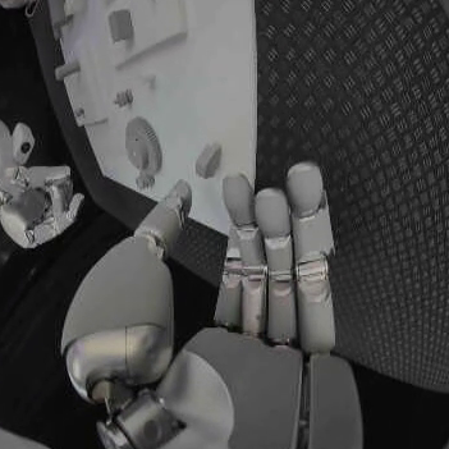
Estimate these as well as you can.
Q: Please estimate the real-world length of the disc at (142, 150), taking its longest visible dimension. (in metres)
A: 0.074
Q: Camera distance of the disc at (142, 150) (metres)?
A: 0.180
